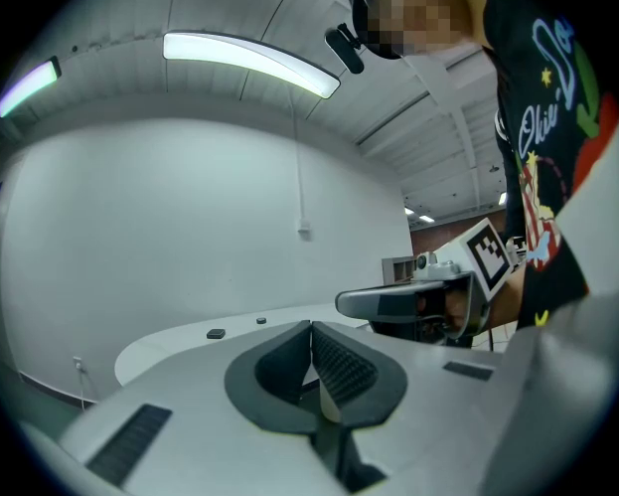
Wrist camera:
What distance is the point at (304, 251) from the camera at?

3.7ft

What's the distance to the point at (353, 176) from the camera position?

5.2ft

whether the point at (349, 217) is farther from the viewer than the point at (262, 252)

Yes

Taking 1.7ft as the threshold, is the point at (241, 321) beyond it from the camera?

Yes

